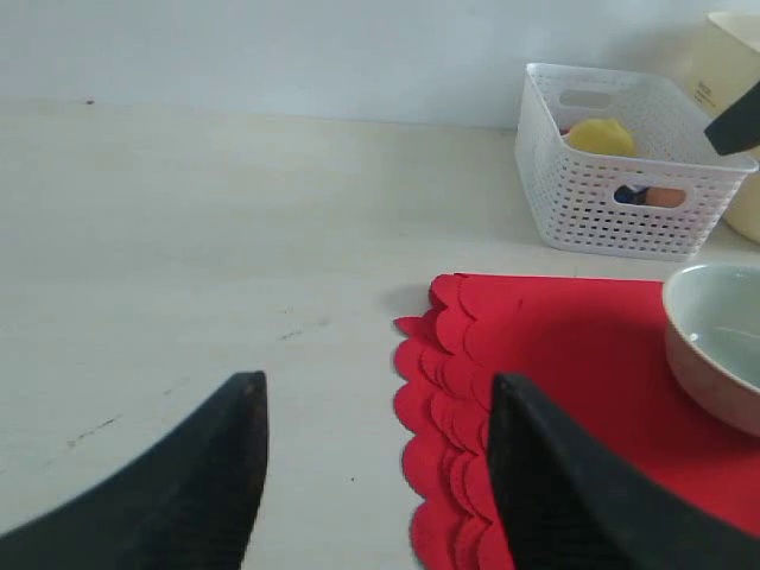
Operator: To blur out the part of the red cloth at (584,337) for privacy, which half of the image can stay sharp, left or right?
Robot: left
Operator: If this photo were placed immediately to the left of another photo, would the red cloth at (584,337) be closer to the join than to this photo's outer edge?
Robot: yes
